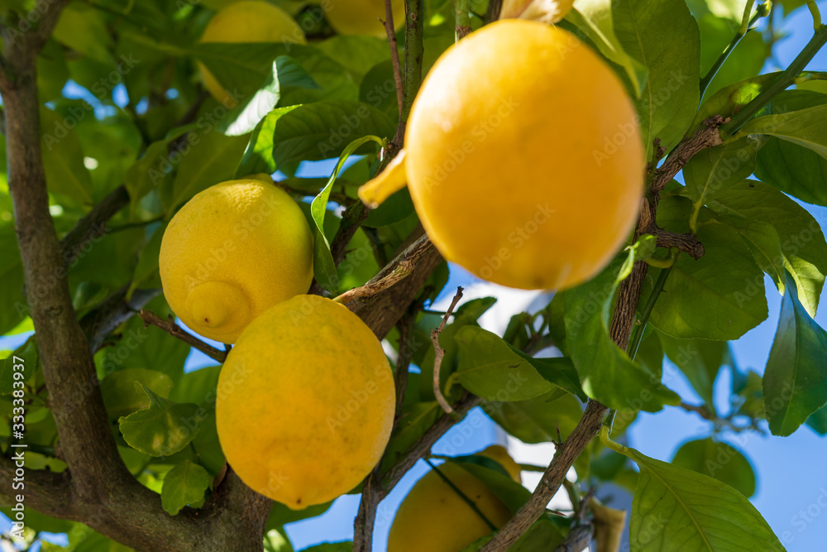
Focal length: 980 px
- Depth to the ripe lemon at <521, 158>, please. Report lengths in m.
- about 0.27 metres
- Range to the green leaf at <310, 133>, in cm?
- about 45 centimetres
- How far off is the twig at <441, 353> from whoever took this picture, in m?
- about 0.40 metres
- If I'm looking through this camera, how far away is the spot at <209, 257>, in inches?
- about 15 inches
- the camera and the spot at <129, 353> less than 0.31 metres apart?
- nope
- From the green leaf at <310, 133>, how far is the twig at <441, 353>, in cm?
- about 13 centimetres
